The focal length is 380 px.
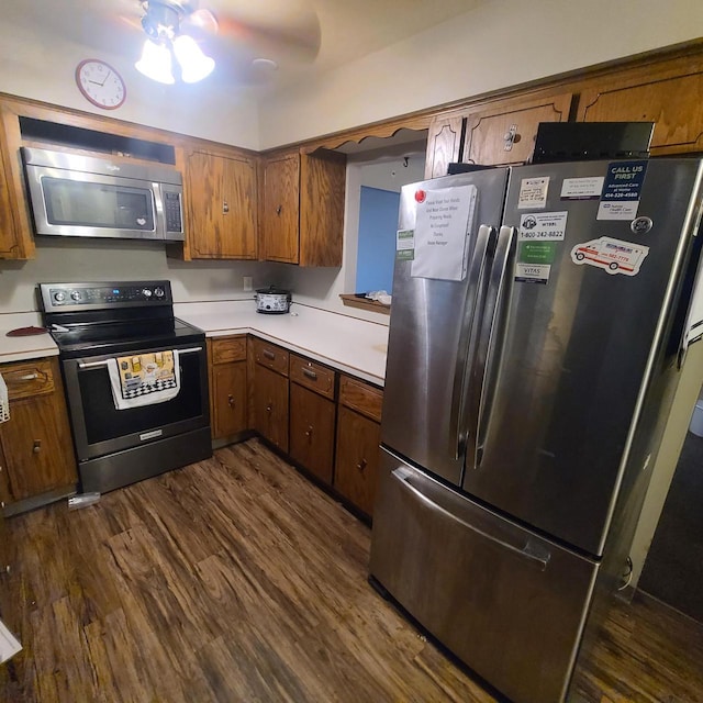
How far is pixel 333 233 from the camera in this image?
2783 millimetres

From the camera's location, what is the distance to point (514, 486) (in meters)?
1.15

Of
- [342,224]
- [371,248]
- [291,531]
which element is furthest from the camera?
[371,248]

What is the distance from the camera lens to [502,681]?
1294 mm

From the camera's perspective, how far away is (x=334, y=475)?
7.32ft

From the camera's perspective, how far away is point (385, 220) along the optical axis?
343cm

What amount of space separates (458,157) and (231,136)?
1.83 m

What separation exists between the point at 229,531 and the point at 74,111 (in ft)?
8.06

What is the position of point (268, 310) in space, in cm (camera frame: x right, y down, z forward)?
(-68, -34, 313)

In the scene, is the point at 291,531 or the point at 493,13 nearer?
the point at 493,13

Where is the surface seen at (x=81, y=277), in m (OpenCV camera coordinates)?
(-1.75, -0.48, 2.49)

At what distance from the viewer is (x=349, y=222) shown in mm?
2830

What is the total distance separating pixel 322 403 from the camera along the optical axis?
220 cm

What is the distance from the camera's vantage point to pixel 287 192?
270 cm

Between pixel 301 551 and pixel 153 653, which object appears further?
pixel 301 551

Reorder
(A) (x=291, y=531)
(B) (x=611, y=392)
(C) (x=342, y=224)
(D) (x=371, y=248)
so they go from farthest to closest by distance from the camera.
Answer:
(D) (x=371, y=248)
(C) (x=342, y=224)
(A) (x=291, y=531)
(B) (x=611, y=392)

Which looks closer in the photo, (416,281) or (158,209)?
(416,281)

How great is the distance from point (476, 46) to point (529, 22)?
22 centimetres

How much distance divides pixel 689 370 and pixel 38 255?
338cm

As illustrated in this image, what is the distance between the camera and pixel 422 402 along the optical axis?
1.36m

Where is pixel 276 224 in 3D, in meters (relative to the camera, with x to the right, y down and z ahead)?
(-0.56, -0.94, 2.84)

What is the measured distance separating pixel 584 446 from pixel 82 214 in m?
2.64

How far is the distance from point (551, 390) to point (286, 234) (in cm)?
222
